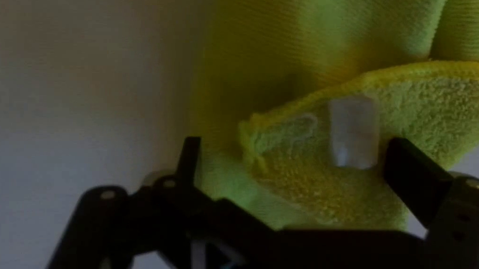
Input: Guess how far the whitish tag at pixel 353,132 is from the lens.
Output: about 14.8 cm
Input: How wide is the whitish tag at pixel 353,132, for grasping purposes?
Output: about 2.0 cm
